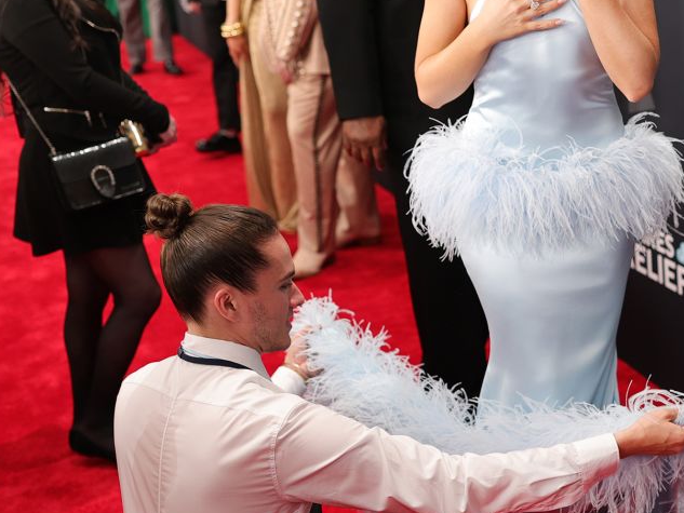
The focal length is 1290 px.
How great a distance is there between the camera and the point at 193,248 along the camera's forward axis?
2.19 metres

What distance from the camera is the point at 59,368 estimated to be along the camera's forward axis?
491 centimetres

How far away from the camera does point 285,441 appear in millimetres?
2042

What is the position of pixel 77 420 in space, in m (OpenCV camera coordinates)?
(-0.79, 0.50, 4.08)

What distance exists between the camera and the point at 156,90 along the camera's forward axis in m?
10.4

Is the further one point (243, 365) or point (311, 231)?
point (311, 231)

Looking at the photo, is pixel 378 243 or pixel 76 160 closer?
pixel 76 160

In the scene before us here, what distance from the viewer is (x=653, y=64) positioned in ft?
7.85

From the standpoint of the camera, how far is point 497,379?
2.73 meters

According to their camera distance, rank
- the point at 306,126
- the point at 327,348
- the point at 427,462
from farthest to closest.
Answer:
the point at 306,126, the point at 327,348, the point at 427,462

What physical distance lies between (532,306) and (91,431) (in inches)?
74.4

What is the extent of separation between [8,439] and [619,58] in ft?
8.81

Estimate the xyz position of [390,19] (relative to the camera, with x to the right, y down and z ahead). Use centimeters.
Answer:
(13, -64, 351)

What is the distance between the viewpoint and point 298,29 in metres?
5.17

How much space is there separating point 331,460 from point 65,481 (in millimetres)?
2106

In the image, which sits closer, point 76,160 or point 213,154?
point 76,160

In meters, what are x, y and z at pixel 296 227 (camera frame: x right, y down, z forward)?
(-0.20, -0.14, 6.09)

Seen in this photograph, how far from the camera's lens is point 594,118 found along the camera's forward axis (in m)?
2.51

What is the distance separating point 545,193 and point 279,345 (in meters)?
0.57

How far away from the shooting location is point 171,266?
2.21 meters

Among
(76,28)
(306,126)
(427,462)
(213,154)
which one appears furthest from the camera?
(213,154)

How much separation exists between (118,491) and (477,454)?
5.91 feet

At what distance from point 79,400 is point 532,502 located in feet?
7.25
